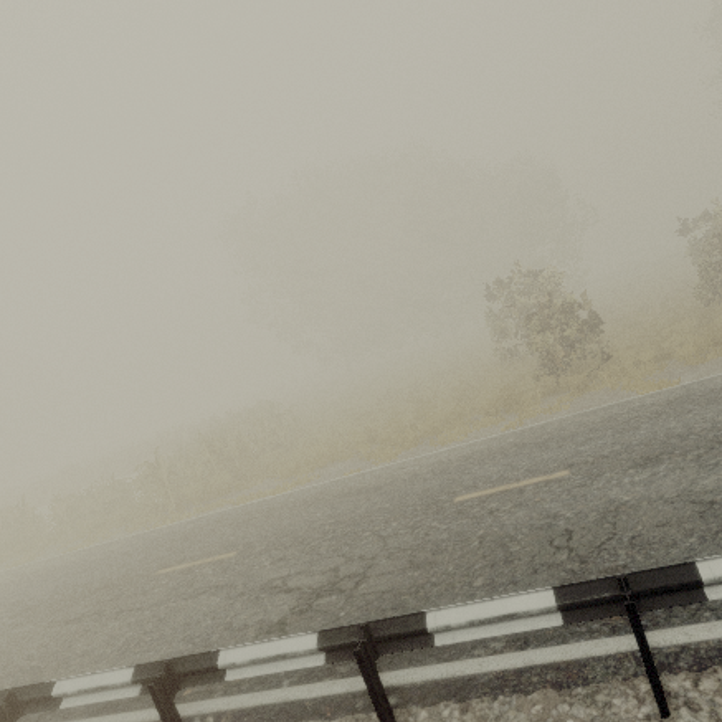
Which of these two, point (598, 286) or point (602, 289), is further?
point (598, 286)

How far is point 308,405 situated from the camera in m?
33.0

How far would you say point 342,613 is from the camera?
19.8 ft

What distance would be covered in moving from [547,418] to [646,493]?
5.78 meters

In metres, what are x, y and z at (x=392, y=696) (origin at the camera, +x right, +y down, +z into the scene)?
(0.29, 2.93, 4.53)

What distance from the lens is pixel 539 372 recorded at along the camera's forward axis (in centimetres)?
1489

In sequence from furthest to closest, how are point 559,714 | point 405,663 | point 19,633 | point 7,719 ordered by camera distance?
point 19,633, point 7,719, point 405,663, point 559,714

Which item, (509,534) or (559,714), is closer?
(559,714)

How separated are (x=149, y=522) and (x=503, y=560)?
13.1 m

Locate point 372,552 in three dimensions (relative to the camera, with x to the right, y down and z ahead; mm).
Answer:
(196, 2663, 7288)

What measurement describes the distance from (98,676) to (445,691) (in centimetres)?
344

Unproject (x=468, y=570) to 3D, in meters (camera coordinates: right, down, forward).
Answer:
(1.25, 2.38, 5.87)

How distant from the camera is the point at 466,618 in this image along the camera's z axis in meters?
4.00

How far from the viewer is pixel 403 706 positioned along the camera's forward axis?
4.42 metres

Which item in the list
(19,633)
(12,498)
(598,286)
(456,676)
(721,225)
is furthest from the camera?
(598,286)

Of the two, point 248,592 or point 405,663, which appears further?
point 248,592

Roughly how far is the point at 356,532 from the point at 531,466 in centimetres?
298

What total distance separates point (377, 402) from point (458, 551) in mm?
16855

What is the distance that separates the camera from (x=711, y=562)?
3452mm

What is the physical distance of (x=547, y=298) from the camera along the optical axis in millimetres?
14656
